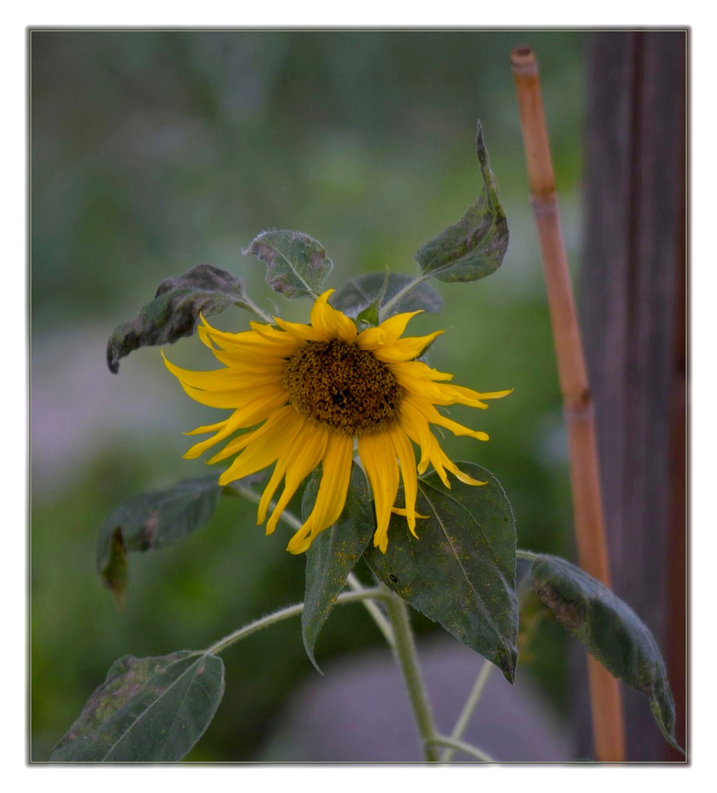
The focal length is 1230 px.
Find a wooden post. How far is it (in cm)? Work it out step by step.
Pixel: (641, 335)
Opposite edges: (624, 30), (652, 757)
Apparent size = √((652 - 624)² + (757 - 30)²) = 728 px
Real size ≈ 44.5 cm
Distance from the camera = focal length · real size / apparent size = 1230 · 44.5 / 728 = 75.2 cm
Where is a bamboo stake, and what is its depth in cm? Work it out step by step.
Pixel: (571, 390)
Opposite edges: (527, 47), (616, 757)
Apparent size = √((616 - 527)² + (757 - 47)²) = 716 px
Real size ≈ 35.0 cm
Distance from the camera = focal length · real size / apparent size = 1230 · 35.0 / 716 = 60.1 cm
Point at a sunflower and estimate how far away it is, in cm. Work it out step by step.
Pixel: (329, 410)
Opposite edges: (169, 370), (486, 439)
Apparent size = √((486 - 169)² + (439 - 370)²) = 324 px
Real size ≈ 13.5 cm
Distance from the camera = focal length · real size / apparent size = 1230 · 13.5 / 324 = 51.2 cm
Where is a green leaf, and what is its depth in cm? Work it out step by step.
Pixel: (459, 564)
Opposite edges: (428, 475), (509, 681)
Apparent size = √((509 - 428)² + (681 - 475)²) = 221 px
Real size ≈ 8.9 cm
Distance from the camera = focal length · real size / apparent size = 1230 · 8.9 / 221 = 49.5 cm
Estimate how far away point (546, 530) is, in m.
1.076
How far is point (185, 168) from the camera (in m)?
1.027
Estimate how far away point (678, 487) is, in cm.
75.3
